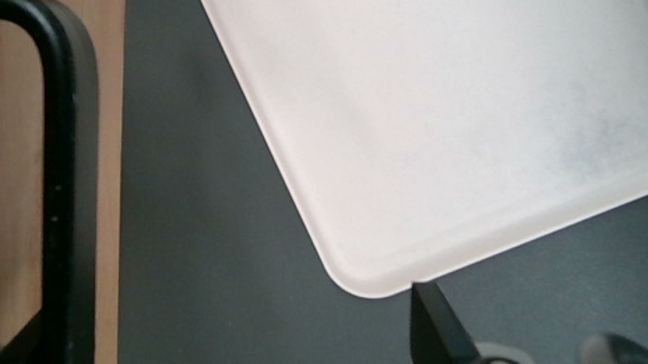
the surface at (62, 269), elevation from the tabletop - 270 millimetres.
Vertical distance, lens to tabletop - 370 millimetres.
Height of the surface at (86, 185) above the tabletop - 264 millimetres.
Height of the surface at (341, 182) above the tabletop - 0 millimetres.
